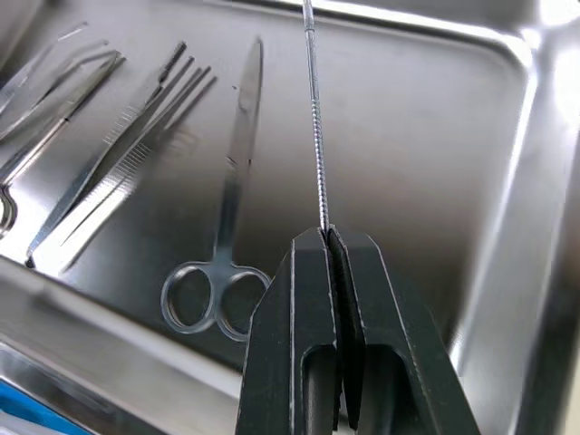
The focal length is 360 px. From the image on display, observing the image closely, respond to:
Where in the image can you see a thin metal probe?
(314, 109)

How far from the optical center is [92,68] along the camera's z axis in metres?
0.20

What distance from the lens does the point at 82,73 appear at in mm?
196

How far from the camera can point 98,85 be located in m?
0.19

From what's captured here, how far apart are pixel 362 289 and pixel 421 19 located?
0.437ft

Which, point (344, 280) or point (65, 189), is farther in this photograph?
point (65, 189)

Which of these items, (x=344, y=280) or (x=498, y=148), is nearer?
(x=344, y=280)

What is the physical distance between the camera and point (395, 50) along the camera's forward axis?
15.1cm

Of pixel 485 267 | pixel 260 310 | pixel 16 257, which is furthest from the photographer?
pixel 16 257

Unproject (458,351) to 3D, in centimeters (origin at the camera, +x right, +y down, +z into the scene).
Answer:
(5.4, 4.3, 11.1)

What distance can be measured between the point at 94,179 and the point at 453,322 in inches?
6.26

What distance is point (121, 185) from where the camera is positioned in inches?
6.20

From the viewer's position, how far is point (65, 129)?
0.18 m

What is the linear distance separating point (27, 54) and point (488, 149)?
0.24 metres

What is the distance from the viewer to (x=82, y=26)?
0.21 meters

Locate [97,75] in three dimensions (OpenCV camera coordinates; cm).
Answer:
(-10.6, -7.7, 19.3)

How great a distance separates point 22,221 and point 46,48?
4.27 inches

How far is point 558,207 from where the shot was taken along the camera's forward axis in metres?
0.12
